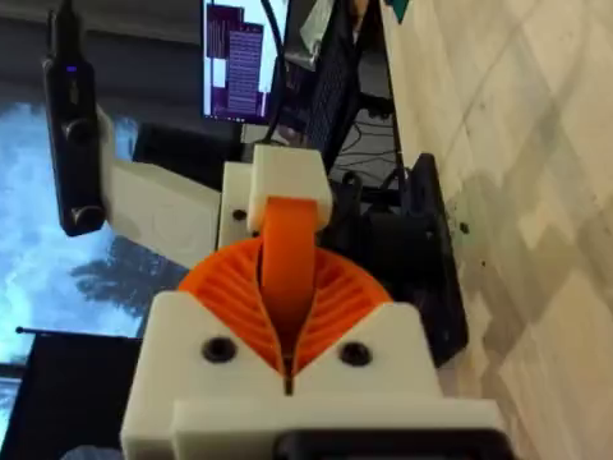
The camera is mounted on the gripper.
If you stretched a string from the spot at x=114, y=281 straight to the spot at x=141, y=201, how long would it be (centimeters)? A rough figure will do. I get 213 cm.
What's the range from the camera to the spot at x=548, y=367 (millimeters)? Depth: 274 mm.
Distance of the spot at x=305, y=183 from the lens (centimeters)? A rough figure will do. I'd estimate 21 cm.
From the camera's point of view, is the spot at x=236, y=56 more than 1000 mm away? yes
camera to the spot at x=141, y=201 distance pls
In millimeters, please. Estimated at 294 mm.
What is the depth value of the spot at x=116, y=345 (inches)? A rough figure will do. It's roughly 69 in from the lens.
